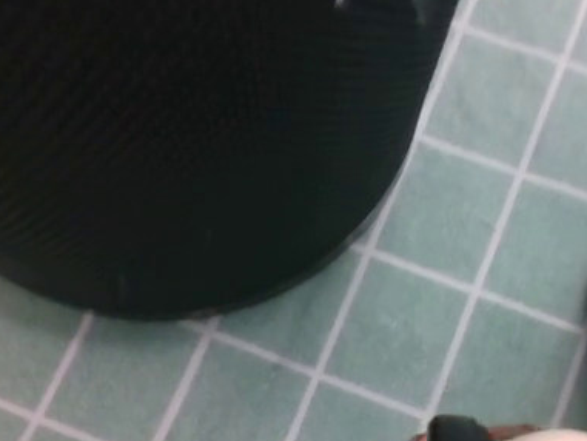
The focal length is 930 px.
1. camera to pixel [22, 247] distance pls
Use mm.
about 259 mm
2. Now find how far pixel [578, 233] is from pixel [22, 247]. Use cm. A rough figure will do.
about 19 cm
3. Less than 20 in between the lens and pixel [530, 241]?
yes
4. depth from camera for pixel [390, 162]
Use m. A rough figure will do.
about 0.30 m
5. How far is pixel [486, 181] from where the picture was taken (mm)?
about 334 mm
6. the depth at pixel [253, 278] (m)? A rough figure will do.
about 0.30 m
